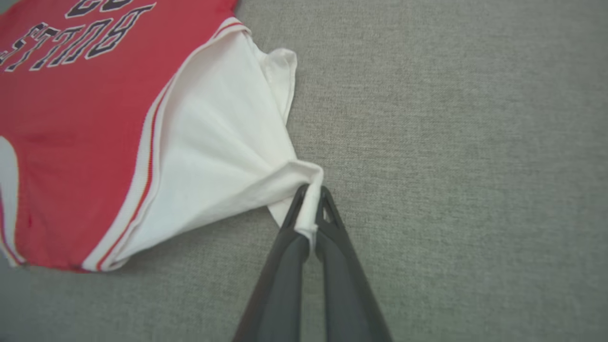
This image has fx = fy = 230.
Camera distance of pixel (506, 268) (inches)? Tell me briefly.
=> By my estimate, pixel (506, 268) is 3.9 inches from the camera.
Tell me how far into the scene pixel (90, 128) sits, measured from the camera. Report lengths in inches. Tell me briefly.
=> The scene depth at pixel (90, 128) is 5.6 inches.
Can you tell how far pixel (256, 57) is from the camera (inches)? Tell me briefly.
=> From the lens, pixel (256, 57) is about 5.9 inches away.
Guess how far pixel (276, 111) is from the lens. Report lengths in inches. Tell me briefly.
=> The camera sees pixel (276, 111) at a depth of 5.3 inches.
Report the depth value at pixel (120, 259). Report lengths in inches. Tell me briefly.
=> The camera sees pixel (120, 259) at a depth of 4.5 inches.
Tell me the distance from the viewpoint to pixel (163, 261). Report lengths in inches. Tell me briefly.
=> Pixel (163, 261) sits 4.7 inches from the camera.
